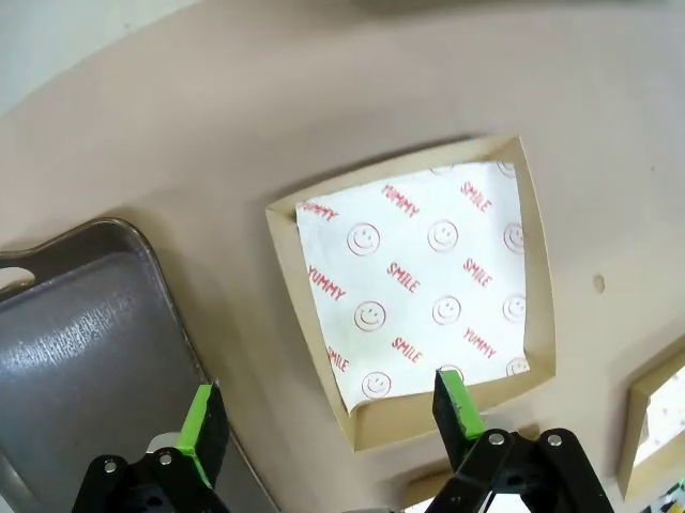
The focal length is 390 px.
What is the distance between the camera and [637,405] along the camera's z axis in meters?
0.240

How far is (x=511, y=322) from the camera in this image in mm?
225

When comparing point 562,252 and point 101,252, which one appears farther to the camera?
point 562,252

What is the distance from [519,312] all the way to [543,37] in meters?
0.179

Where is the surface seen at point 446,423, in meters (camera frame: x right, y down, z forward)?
(0.036, 0.052, 0.116)

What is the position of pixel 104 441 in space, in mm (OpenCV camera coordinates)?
(-166, 127, 223)

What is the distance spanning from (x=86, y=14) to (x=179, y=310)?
0.203 metres

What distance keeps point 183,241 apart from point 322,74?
120 millimetres

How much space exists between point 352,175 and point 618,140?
19.4 centimetres

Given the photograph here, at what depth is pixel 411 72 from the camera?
196 millimetres

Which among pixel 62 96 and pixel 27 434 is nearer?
pixel 62 96

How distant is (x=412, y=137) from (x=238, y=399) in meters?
0.186

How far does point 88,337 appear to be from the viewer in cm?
20.9

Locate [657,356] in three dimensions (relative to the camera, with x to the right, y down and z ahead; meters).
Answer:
(0.282, 0.081, 0.249)

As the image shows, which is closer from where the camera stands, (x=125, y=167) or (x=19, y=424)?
(x=125, y=167)

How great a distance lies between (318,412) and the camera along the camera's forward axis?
230 mm

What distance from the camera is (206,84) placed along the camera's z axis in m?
0.190

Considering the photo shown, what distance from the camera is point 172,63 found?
0.186 m

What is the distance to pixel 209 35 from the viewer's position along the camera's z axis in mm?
185

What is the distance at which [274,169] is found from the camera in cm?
20.2

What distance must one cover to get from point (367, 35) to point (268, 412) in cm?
23.1
